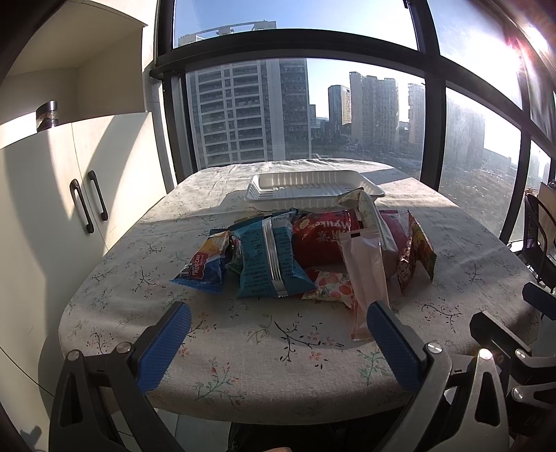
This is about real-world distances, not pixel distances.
* **the spot at (x=118, y=305) distance from the spot at (x=194, y=172):** 30.0 in
* **front-most of the red bag at (x=323, y=240), the spot at (x=374, y=293):** The spot at (x=374, y=293)
* **blue packet position in the image:** (x=205, y=268)
* **camera-to-spot at (x=327, y=145) distance:** 32.1 in
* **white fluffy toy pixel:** No white fluffy toy visible
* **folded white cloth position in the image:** Not found
